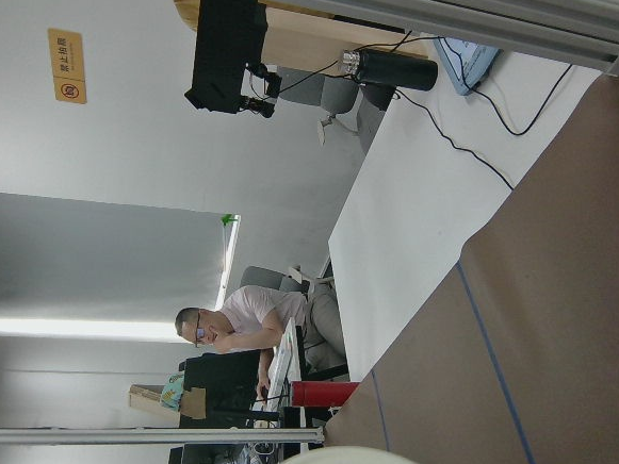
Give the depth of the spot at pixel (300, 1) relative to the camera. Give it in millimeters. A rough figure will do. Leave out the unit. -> 431
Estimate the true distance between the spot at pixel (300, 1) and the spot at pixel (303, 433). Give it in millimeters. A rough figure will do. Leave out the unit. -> 1182
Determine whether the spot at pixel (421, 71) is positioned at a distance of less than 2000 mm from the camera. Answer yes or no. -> Yes
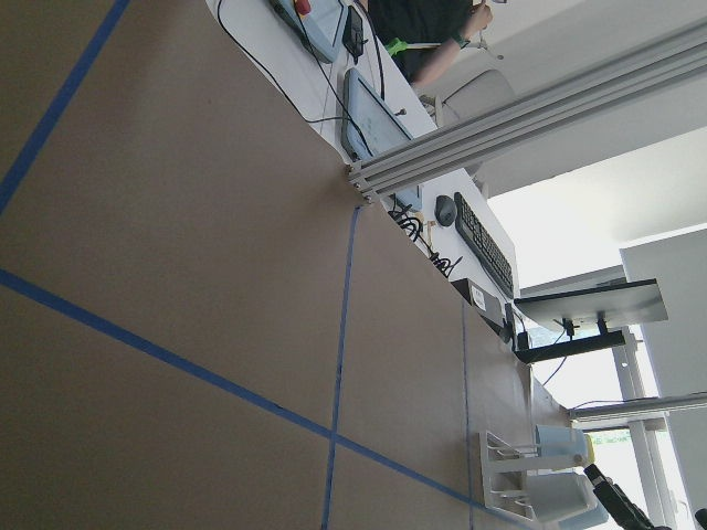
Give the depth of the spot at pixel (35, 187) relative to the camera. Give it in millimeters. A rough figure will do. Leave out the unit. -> 373
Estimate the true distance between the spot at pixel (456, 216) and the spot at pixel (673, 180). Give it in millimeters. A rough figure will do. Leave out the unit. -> 1568
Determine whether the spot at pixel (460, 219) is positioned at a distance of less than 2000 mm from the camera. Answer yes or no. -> Yes
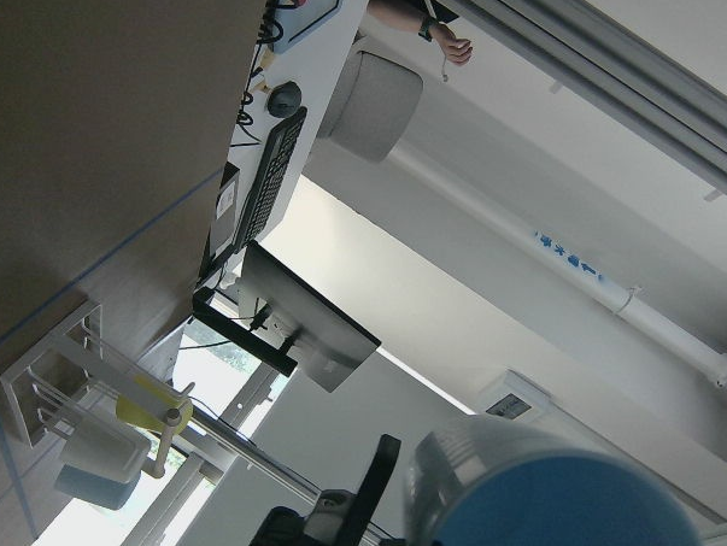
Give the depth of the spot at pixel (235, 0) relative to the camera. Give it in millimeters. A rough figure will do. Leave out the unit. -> 558
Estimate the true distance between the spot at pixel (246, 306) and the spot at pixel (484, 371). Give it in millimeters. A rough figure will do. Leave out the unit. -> 1727
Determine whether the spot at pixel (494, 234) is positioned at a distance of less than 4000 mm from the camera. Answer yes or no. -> Yes
